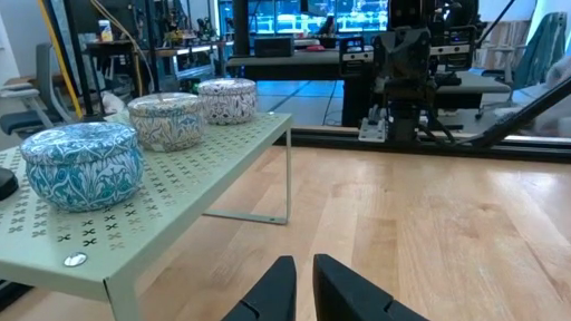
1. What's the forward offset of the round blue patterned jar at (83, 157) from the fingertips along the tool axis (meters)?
0.083 meters
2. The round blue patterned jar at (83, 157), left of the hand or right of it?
left
